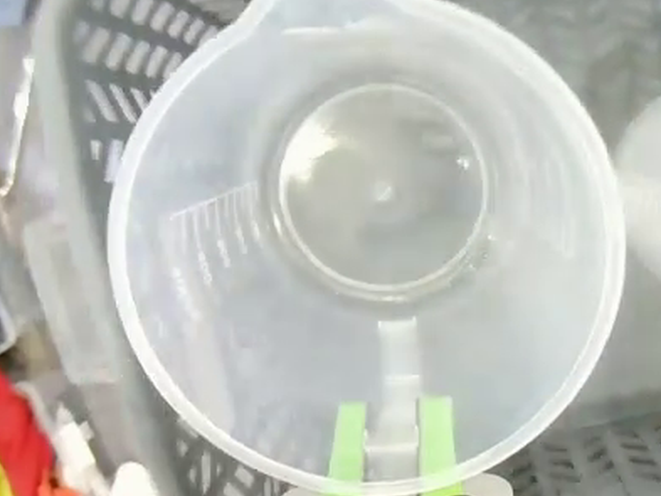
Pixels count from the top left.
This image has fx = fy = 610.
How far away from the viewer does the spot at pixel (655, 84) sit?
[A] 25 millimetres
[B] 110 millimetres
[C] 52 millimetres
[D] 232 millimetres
[D]
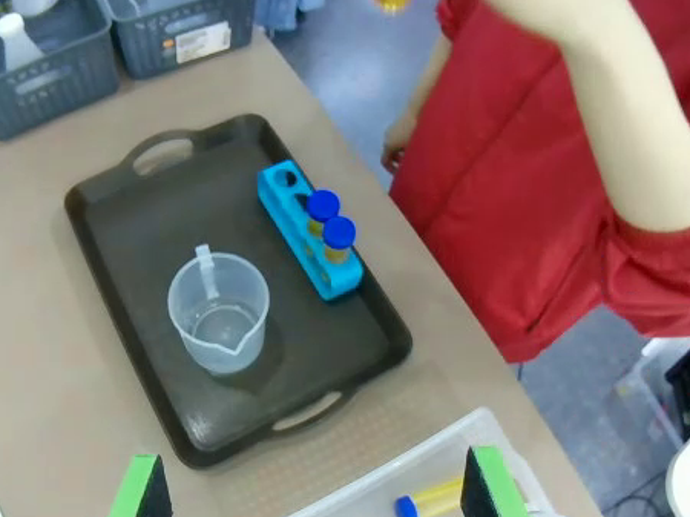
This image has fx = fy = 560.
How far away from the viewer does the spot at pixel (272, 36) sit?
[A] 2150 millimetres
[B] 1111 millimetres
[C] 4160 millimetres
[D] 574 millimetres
[A]
